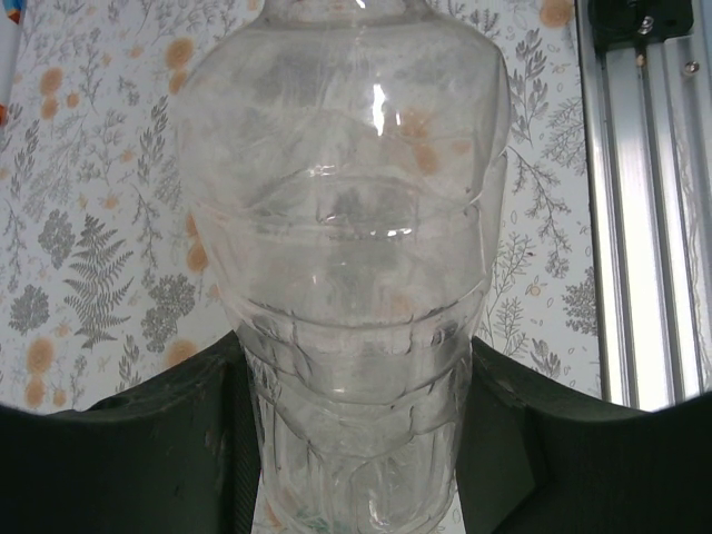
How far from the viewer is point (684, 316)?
12.67 inches

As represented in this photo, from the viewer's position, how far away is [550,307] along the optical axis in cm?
34.9

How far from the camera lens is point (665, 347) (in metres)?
0.32

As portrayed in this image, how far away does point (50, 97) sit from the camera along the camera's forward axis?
0.57m

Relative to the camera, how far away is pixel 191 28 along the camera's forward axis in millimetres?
518

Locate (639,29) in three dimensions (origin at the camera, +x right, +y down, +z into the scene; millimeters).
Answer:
(237, -197, 356)

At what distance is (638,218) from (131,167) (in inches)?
20.34

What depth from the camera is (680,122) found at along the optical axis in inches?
13.59

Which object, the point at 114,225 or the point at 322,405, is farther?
the point at 114,225

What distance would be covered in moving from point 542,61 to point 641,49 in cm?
7.7

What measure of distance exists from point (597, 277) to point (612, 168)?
9.2 centimetres

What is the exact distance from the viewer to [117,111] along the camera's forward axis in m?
0.53

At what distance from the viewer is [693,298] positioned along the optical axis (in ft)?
1.06

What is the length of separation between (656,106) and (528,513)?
399mm

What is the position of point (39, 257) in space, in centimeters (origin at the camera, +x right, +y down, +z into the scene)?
(-37.9, -1.3, 52.4)

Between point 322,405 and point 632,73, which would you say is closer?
point 322,405

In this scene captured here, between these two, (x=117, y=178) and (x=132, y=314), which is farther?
(x=117, y=178)
